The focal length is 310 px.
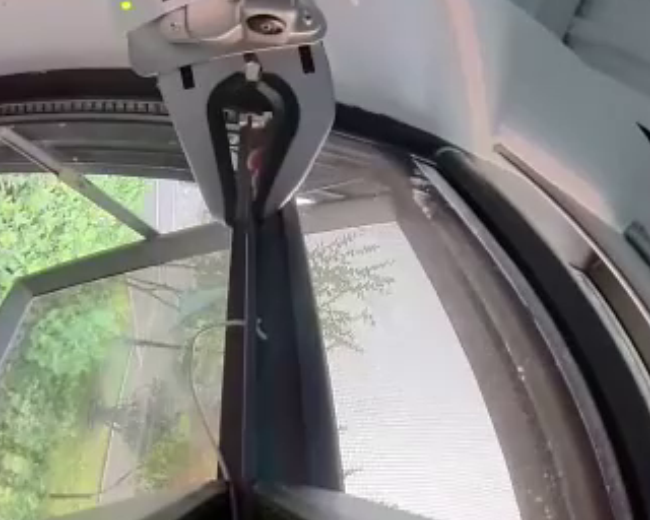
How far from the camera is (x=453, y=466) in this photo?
0.795ft

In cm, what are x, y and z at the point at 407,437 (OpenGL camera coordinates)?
(8.5, -16.0, -26.4)

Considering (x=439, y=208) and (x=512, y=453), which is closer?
(x=512, y=453)

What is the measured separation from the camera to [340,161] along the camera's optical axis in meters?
0.459

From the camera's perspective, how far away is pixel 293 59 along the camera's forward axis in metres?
0.166

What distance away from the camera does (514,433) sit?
0.797 ft

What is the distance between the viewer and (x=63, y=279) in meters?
0.460

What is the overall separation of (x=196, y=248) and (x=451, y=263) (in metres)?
0.377

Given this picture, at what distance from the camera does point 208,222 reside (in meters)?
0.489

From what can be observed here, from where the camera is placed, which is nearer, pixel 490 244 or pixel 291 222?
pixel 291 222

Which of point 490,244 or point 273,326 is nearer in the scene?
point 273,326

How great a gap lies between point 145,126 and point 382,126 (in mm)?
323

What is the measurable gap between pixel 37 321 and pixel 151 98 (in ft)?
1.492

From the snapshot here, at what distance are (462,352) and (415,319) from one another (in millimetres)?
63

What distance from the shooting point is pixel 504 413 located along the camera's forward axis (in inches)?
10.24

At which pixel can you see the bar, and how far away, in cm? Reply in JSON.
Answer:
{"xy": [261, 338], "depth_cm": 13.4}

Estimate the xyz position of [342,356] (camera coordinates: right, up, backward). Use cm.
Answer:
(2.1, -10.3, -32.9)

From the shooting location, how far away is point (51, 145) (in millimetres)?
337
